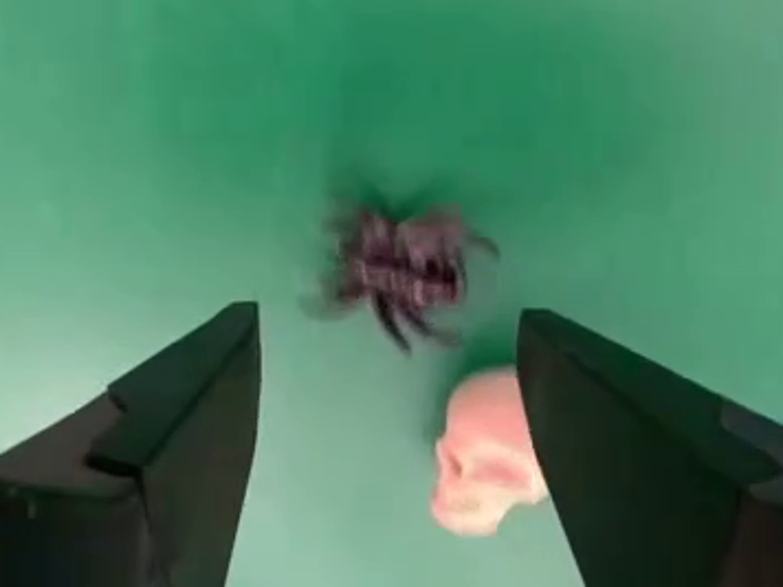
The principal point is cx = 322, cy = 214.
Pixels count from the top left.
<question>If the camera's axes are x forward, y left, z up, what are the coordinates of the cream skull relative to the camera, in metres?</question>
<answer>(0.122, -0.026, -0.041)</answer>
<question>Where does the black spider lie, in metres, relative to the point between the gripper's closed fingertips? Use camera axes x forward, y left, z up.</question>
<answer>(0.013, -0.001, 0.010)</answer>
